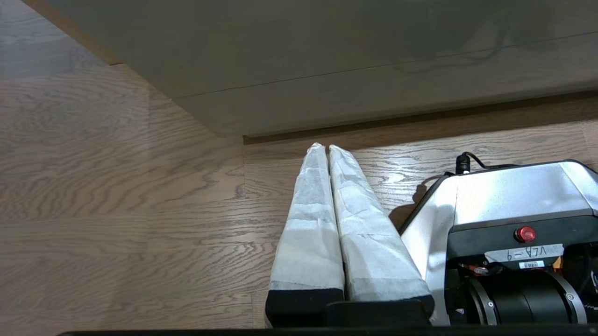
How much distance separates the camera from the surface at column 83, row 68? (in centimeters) 106.0
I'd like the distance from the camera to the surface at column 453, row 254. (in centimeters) 56.9
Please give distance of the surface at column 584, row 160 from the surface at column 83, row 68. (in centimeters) 159.3
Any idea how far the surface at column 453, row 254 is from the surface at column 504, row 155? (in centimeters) 43.9
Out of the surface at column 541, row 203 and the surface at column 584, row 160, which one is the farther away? surface at column 584, row 160
